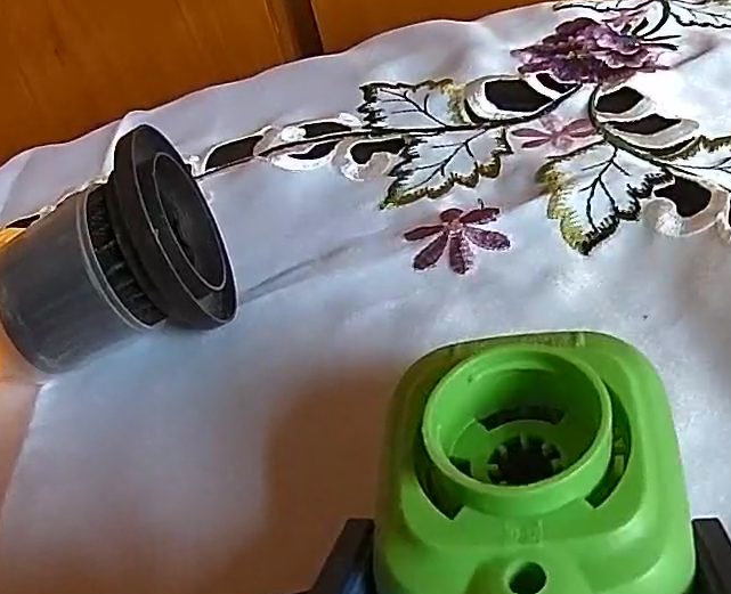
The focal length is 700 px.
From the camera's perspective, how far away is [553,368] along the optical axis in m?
0.103

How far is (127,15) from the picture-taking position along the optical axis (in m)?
0.360

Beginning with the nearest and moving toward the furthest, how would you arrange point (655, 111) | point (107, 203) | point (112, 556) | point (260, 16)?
1. point (112, 556)
2. point (107, 203)
3. point (655, 111)
4. point (260, 16)

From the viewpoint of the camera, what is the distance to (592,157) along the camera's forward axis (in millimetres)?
204

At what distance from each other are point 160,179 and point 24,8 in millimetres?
266

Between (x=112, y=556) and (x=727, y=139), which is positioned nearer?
(x=112, y=556)

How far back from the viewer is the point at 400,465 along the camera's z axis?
0.101 m

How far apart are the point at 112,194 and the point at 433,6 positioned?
26.3 centimetres

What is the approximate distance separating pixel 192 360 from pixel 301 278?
39mm

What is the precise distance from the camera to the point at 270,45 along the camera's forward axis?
1.255ft

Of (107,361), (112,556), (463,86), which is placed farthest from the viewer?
(463,86)

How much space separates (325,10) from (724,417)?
0.321 m

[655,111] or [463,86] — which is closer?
[655,111]

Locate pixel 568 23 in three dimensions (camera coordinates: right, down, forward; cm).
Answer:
(8.4, -12.2, 28.4)

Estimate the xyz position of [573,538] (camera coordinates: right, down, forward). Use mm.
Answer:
(27, 32, 86)

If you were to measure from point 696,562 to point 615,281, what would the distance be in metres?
0.088

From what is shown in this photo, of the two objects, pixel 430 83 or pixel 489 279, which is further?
pixel 430 83

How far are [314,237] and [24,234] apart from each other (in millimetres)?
88

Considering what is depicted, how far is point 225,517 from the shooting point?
0.476 ft

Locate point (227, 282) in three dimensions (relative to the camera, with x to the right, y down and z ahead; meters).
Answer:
(-0.039, -0.004, 0.193)

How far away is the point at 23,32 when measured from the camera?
1.170ft

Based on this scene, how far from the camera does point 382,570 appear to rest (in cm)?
9.6

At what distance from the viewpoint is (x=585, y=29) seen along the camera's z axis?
278 millimetres
